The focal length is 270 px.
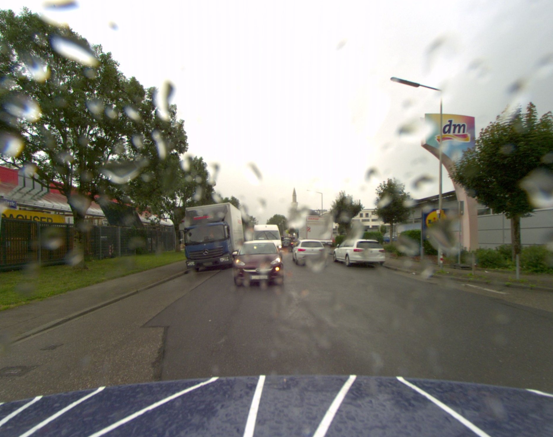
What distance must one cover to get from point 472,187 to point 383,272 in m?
5.34

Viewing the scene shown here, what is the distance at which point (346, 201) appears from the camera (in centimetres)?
3546

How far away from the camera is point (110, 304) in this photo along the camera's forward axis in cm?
712

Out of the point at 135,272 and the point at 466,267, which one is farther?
the point at 135,272

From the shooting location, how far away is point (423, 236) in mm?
15944

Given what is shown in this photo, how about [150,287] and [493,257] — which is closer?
[150,287]

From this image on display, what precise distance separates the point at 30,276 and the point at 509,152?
68.2ft

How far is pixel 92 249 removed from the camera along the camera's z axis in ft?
56.9

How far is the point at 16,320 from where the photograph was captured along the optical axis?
5553mm

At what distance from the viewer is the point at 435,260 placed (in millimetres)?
15355

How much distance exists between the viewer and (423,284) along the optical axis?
367 inches

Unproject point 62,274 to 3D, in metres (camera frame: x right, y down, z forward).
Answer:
(-9.75, 2.55, 11.44)

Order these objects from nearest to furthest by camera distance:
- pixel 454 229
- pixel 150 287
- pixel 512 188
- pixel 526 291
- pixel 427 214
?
pixel 526 291 → pixel 150 287 → pixel 512 188 → pixel 427 214 → pixel 454 229

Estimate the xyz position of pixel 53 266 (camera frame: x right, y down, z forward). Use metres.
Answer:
(-12.35, 2.66, 13.91)

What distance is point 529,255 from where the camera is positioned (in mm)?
10066

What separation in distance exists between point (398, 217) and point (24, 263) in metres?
25.7

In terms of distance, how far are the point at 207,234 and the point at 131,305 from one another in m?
7.84

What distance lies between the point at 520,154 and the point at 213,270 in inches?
571

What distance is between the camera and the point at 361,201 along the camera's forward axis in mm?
35255

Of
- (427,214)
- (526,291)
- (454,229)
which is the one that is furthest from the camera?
(454,229)

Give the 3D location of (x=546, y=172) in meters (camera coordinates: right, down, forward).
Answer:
(10.38, -1.70, 11.17)

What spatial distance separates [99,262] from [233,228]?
956 cm

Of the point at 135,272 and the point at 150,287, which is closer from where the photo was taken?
the point at 150,287
